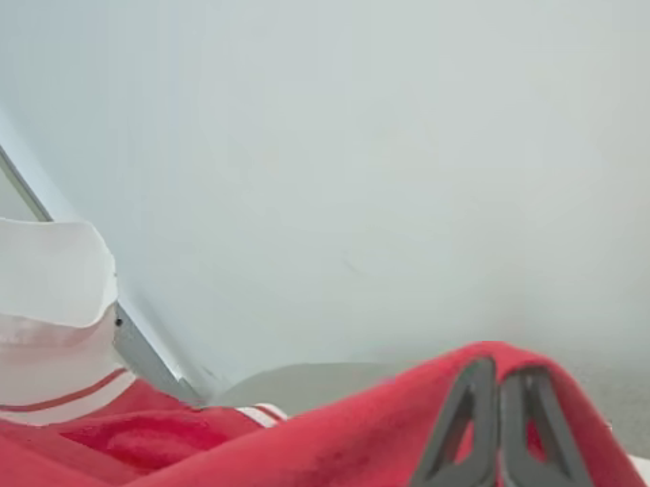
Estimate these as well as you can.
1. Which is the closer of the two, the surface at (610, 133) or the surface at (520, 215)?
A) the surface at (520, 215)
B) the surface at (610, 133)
B
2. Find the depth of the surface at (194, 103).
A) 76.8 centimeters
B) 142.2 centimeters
A
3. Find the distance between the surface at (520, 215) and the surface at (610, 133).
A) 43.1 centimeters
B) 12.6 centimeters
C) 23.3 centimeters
B
